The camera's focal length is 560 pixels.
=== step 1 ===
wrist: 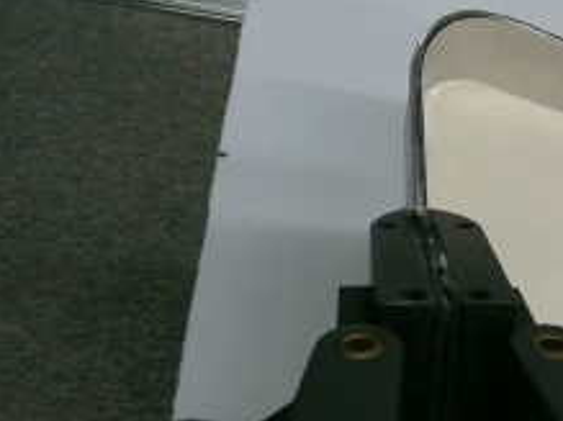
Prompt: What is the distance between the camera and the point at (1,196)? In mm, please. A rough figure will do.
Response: 935 mm

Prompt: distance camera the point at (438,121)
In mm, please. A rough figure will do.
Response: 189 mm

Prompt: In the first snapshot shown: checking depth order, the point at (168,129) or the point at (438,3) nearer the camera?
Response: the point at (438,3)

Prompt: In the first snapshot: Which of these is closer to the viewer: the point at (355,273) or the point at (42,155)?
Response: the point at (355,273)

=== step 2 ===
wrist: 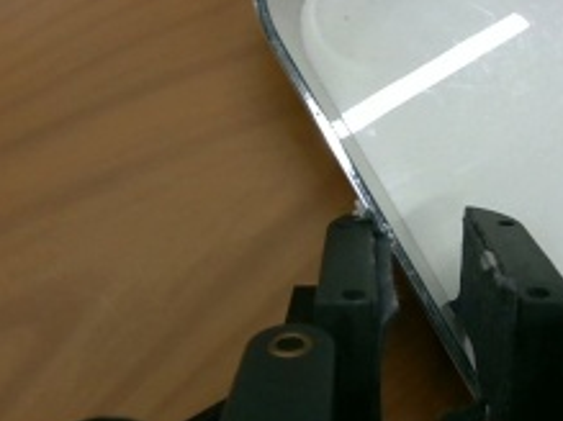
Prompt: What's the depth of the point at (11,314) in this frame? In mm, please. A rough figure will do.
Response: 188 mm

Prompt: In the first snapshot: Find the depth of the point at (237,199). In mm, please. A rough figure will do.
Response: 205 mm

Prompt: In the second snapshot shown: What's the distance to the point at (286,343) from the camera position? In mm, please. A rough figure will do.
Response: 75 mm

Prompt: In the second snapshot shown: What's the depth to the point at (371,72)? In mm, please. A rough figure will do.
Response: 179 mm

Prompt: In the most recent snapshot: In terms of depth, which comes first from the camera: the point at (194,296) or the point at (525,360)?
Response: the point at (525,360)

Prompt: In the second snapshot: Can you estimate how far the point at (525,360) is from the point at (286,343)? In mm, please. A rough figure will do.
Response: 34 mm

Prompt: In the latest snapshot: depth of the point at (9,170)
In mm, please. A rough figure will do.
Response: 202 mm

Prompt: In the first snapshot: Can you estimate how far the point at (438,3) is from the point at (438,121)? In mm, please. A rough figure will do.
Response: 130 mm

